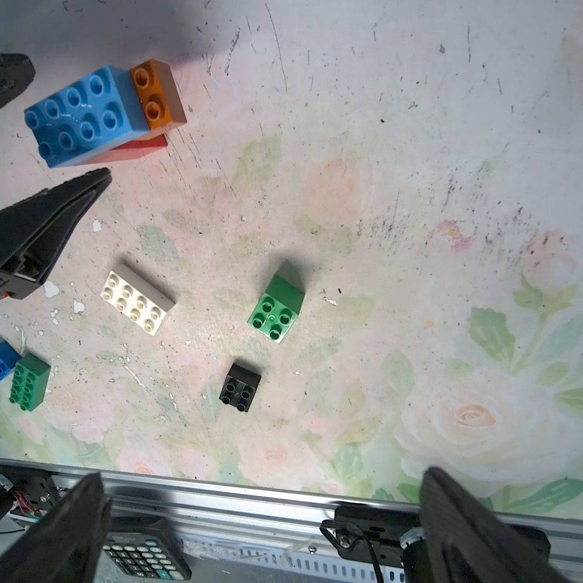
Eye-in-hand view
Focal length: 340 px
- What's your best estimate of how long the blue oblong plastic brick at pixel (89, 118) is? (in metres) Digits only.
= 0.067
